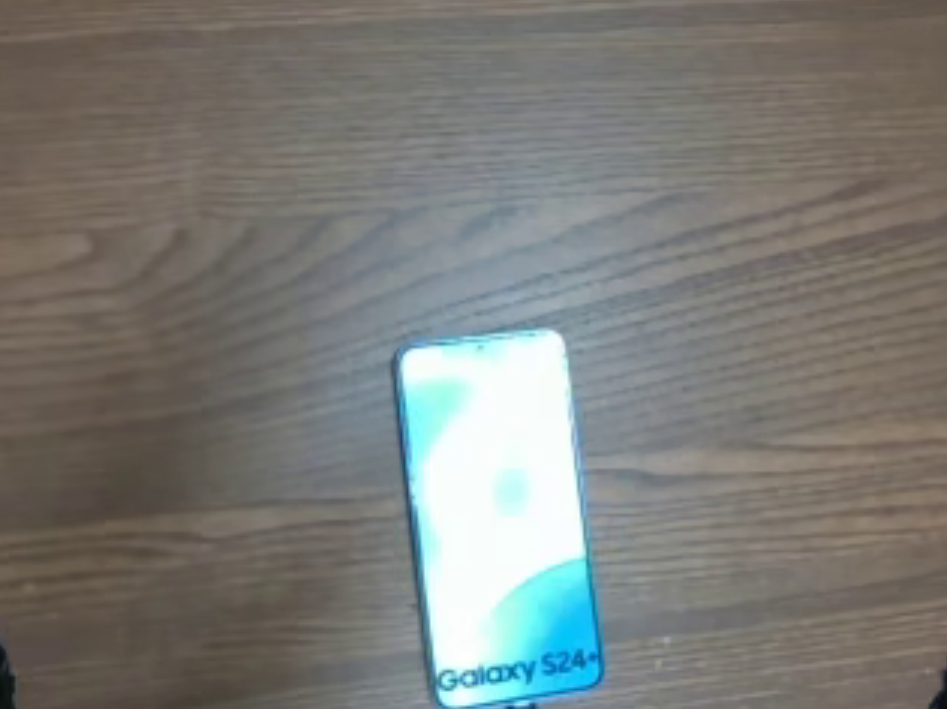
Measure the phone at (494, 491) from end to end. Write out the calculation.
Physical size: about 15.8 cm
Edges: (477, 336), (519, 700)
Size in pixels = sqrt((519 - 477)^2 + (700 - 336)^2) = 366 px
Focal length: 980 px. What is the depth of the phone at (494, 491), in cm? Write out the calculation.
Depth = focal length * physical size / size in pixels = 980 * 15.8 / 366 = 42.3 cm
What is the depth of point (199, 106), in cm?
43.3
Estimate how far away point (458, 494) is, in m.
0.424
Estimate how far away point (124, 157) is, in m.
0.426
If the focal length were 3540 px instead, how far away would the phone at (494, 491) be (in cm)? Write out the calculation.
Depth = focal length * physical size / size in pixels = 3540 * 15.8 / 366 = 152.8 cm
